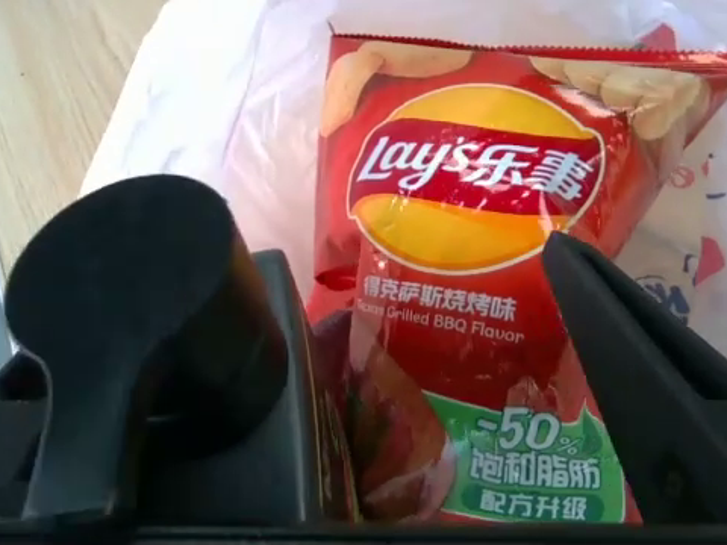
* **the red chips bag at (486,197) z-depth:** 14.8 centimeters
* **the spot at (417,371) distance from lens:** 13.8 centimeters
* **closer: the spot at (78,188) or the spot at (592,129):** the spot at (592,129)
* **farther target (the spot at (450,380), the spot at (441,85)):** the spot at (441,85)
